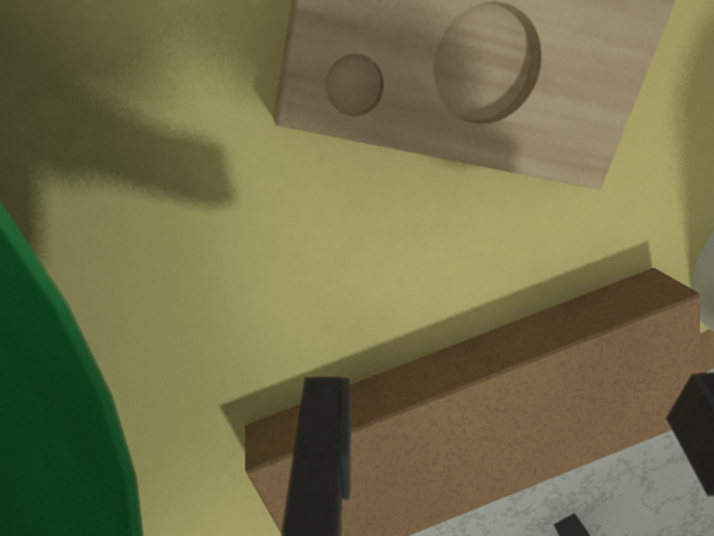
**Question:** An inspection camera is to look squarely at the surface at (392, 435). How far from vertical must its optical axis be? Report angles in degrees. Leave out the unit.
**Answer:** 0

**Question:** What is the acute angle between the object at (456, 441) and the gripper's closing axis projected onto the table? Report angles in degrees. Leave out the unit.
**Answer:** 17

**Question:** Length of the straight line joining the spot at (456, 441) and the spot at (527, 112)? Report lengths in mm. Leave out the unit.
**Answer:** 100

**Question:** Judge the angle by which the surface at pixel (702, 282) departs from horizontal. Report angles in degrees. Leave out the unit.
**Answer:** 90

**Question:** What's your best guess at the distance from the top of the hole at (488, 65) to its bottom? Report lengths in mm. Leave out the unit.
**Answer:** 6

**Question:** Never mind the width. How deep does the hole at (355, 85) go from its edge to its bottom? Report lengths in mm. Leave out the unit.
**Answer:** 3

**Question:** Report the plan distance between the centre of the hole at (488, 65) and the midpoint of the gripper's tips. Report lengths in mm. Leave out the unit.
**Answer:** 59

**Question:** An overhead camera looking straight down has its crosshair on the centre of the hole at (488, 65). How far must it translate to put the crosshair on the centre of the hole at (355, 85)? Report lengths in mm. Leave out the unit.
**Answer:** 34

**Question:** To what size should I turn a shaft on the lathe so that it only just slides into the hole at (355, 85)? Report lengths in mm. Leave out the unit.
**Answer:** 14

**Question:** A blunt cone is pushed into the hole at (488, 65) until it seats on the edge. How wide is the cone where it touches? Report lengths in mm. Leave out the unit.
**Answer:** 28

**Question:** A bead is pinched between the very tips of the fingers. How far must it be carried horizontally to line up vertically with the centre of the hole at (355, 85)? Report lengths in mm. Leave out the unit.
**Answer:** 58

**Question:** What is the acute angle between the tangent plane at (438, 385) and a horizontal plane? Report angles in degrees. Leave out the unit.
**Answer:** 90

